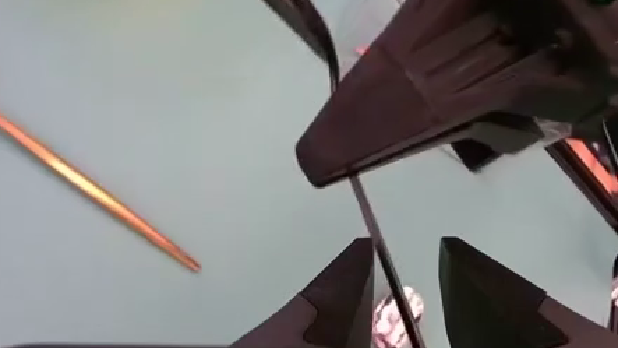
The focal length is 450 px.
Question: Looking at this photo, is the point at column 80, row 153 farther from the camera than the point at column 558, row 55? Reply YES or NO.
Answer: YES.

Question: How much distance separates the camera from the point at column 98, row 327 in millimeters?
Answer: Roughly 245 mm.

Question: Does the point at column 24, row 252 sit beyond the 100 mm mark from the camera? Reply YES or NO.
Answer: YES.

